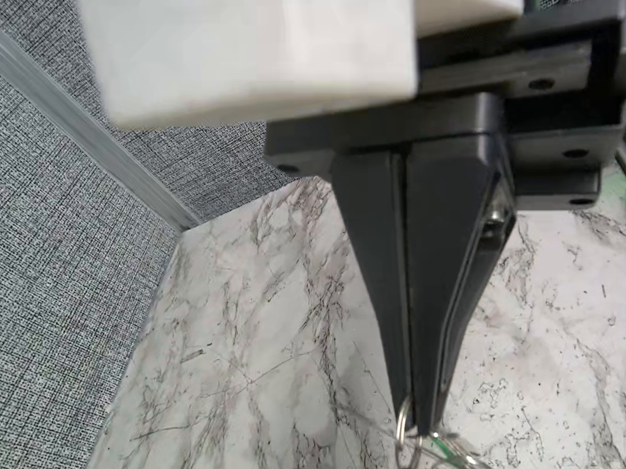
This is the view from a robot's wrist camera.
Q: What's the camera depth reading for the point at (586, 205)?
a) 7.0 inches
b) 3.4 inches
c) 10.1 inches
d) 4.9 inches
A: d)
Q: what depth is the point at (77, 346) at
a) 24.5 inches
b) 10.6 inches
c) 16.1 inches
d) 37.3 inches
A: a)
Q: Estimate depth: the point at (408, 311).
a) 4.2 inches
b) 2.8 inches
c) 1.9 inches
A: a)
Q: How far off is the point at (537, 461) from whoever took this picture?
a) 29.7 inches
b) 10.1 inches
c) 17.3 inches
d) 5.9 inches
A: b)
